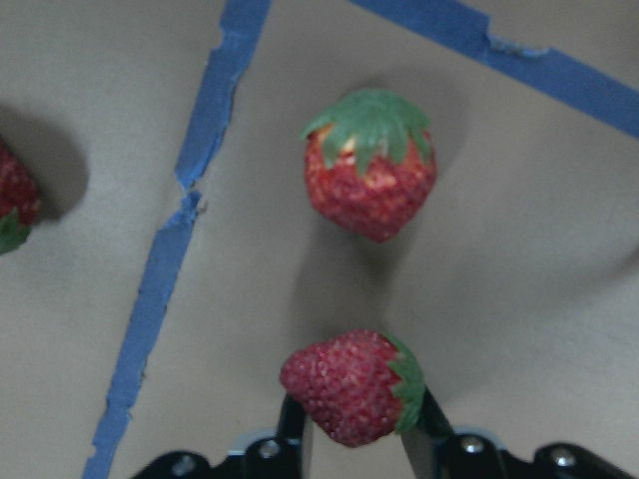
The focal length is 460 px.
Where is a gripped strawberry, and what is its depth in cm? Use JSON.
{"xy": [351, 387], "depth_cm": 12.0}
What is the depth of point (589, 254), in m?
0.132
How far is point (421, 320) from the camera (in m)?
0.142
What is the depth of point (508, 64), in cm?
11.2
